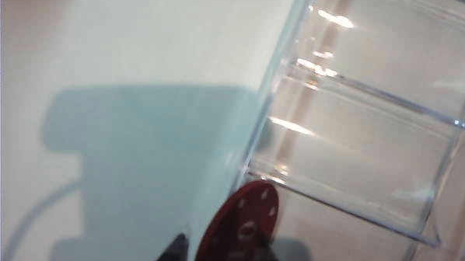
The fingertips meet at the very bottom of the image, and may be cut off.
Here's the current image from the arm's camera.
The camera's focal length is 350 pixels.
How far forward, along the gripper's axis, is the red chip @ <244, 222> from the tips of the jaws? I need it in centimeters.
0.8 cm
